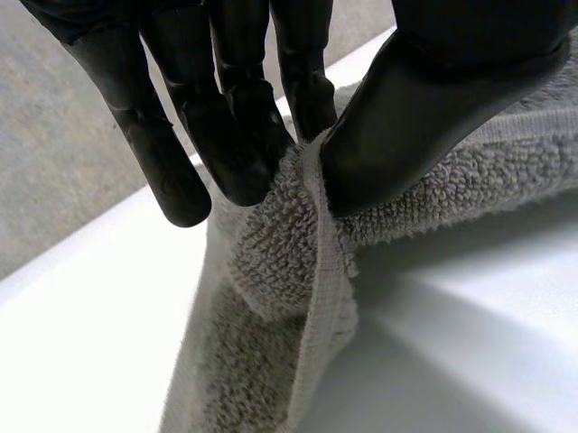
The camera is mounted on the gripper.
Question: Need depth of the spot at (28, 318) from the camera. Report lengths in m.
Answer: 0.383

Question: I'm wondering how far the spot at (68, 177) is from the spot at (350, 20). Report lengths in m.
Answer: 0.578

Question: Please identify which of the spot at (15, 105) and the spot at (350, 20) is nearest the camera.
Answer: spot at (15, 105)

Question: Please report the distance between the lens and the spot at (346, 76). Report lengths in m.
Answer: 0.570

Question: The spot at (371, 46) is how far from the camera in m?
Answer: 0.670

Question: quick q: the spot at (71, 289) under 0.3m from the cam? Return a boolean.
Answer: False

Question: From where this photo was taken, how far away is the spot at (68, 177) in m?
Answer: 0.528

